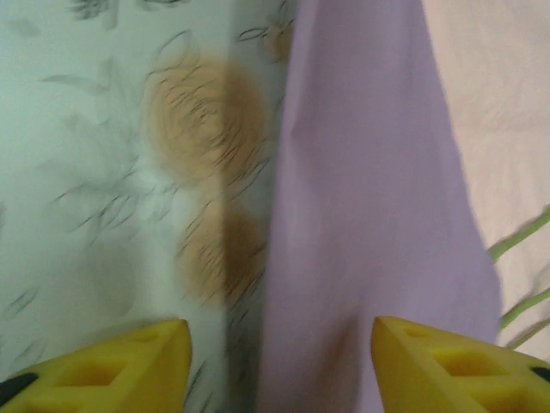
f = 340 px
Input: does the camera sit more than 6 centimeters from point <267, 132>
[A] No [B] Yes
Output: [B]
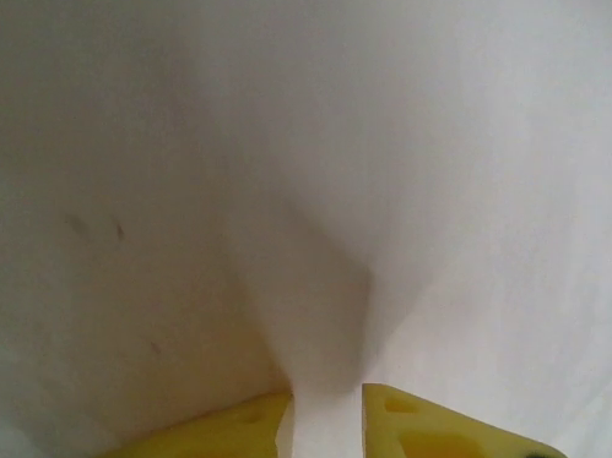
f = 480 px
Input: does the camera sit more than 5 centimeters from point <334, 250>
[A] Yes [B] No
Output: [A]
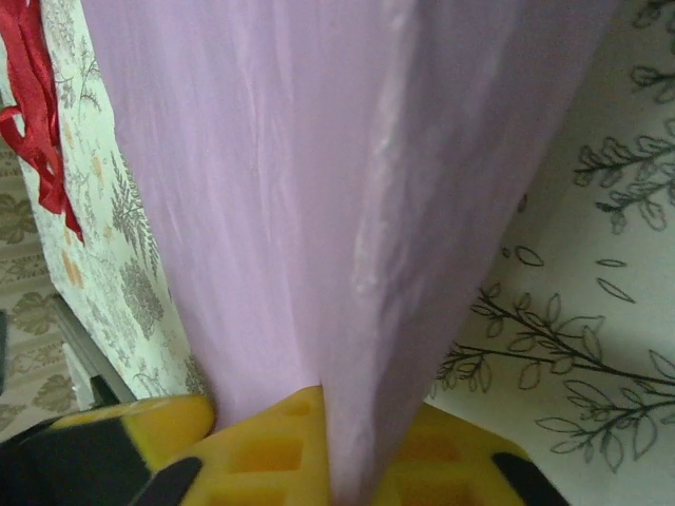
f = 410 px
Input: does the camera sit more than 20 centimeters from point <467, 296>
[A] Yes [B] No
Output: [B]
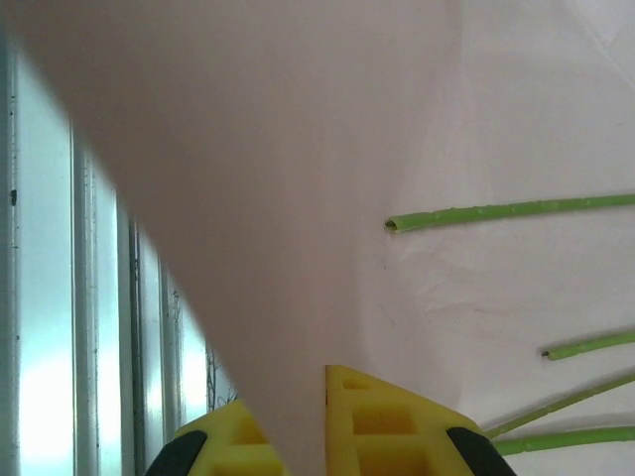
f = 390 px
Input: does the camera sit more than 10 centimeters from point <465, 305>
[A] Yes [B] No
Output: [A]
